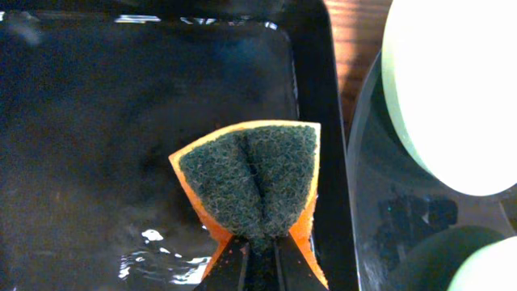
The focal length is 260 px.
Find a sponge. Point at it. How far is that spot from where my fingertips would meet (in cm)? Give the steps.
Where the fingertips would meet: pixel (257, 239), depth ≈ 9.5 cm
Sponge: pixel (246, 169), depth ≈ 8.4 cm
Forward = object depth - fingertip depth = 8.4 - 9.5 = -1.1 cm
Right of the fingertips ≈ -0.3 cm
Down from the fingertips ≈ -2.6 cm
Total distance = √(forward² + right² + down²) = √((-1.1)² + (-0.3)² + (-2.6)²) = 2.8 cm
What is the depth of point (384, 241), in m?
0.186
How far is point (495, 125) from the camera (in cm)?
21.9
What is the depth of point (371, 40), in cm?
20.0
